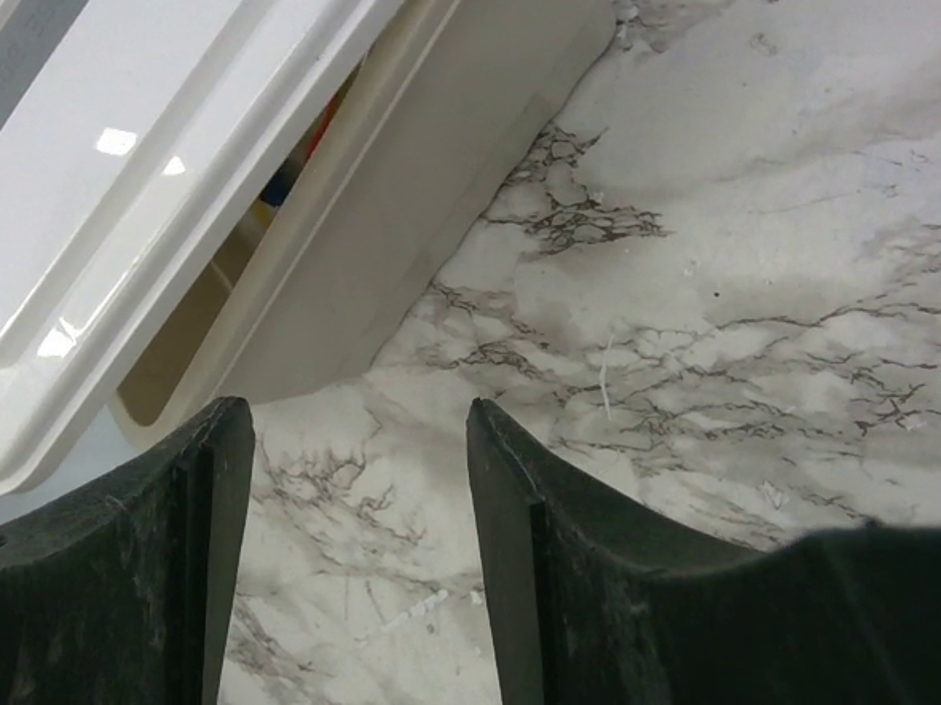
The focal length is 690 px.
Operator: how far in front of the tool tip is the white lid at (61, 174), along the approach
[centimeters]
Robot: Around 10.0 cm forward.
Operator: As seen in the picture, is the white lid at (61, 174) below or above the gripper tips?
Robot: The white lid at (61, 174) appears above the gripper tips in the picture.
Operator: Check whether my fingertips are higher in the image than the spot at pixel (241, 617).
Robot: Yes.
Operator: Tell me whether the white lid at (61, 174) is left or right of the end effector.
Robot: Pretty sure it's left.
